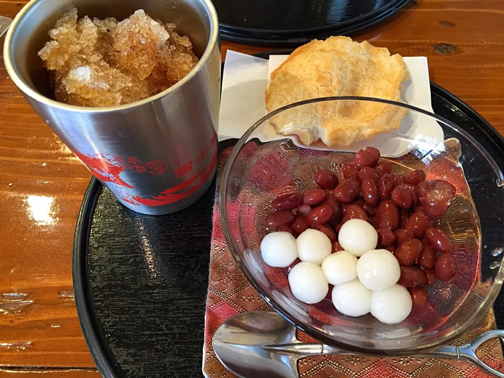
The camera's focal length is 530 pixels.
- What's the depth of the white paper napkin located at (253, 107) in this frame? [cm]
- 32.5 cm.
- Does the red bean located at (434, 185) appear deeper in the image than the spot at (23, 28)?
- Yes.
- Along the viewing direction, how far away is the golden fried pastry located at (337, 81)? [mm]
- 313 mm.
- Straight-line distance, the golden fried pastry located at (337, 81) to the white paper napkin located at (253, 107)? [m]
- 0.053 m.
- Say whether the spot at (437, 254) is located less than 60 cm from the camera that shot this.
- Yes.
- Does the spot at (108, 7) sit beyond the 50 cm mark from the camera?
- No.
